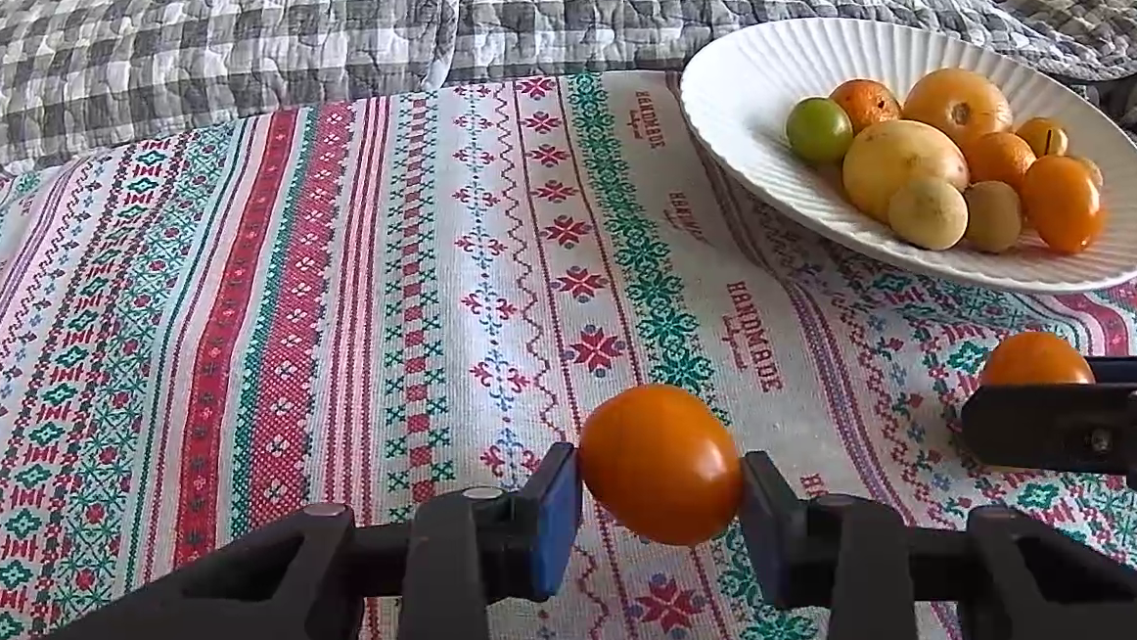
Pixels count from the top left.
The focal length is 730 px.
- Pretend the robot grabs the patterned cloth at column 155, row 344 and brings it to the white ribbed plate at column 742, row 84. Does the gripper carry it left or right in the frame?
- right
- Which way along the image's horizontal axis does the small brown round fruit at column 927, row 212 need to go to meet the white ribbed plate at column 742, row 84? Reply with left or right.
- left
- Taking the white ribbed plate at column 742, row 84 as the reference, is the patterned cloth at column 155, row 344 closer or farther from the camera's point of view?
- closer
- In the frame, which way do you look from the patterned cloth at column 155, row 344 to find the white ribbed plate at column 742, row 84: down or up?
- up
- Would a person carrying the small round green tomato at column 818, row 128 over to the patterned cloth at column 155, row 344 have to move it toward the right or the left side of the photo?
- left
